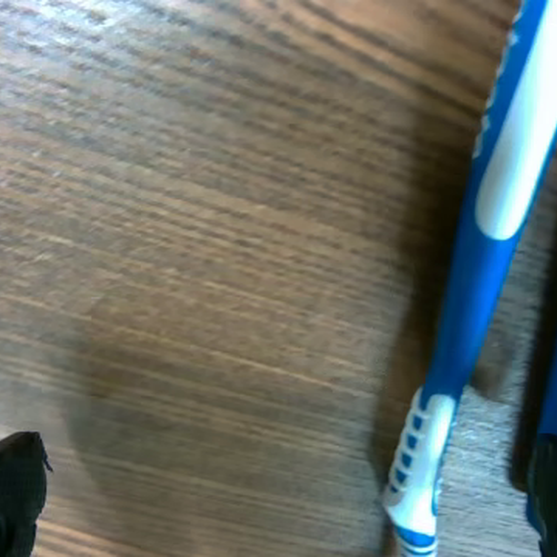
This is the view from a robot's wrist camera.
Is the separation between the toothbrush at [556, 25] and the tool tip below 4 in?
Yep
